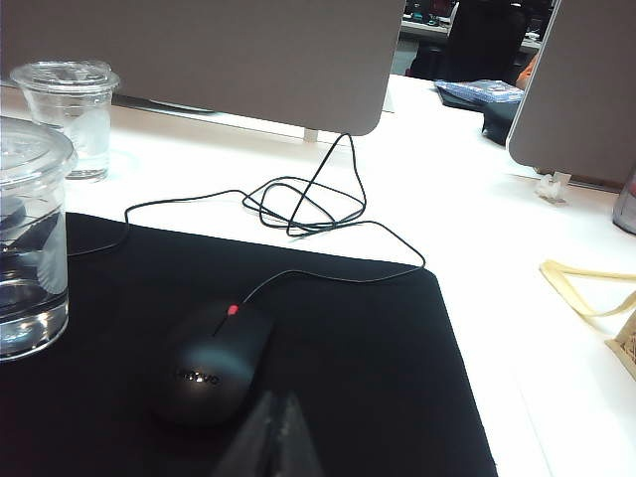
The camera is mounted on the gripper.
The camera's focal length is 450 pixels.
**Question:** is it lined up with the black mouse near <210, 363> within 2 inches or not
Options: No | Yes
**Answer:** No

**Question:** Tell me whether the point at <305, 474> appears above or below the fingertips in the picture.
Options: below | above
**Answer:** below

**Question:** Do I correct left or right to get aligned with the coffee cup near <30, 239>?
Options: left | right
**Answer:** left

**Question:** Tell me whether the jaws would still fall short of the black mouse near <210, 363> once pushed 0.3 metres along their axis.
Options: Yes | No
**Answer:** No

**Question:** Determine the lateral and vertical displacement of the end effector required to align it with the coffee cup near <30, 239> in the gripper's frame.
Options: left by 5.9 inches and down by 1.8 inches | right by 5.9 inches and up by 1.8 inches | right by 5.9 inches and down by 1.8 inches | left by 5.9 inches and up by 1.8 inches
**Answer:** left by 5.9 inches and down by 1.8 inches

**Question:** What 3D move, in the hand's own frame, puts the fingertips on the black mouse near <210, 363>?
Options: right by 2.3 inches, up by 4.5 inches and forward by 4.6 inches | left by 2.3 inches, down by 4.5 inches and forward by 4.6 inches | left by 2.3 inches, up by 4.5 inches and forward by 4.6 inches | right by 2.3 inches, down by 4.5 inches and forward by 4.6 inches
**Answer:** left by 2.3 inches, down by 4.5 inches and forward by 4.6 inches

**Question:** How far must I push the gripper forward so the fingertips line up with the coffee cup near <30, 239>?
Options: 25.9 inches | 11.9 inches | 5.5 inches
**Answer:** 5.5 inches

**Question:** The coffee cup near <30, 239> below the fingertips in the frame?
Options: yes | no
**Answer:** no

